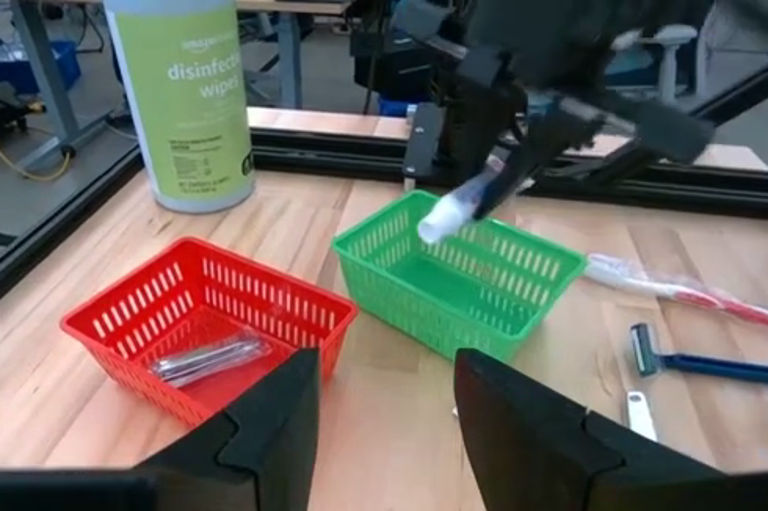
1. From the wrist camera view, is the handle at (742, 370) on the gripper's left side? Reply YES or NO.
NO
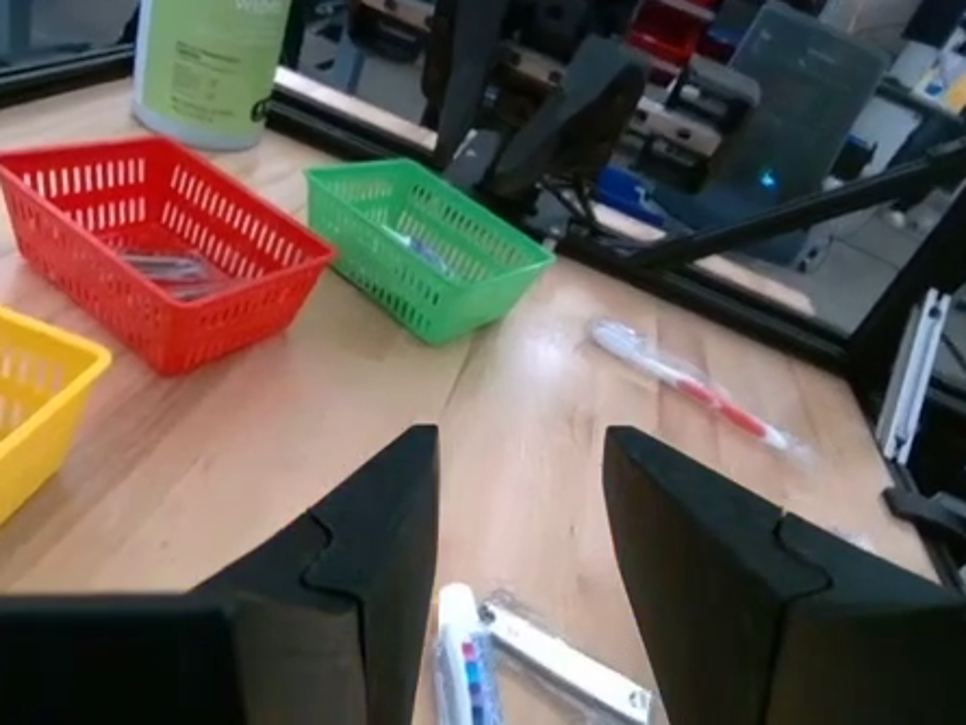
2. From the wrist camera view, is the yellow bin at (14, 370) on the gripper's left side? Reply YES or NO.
YES
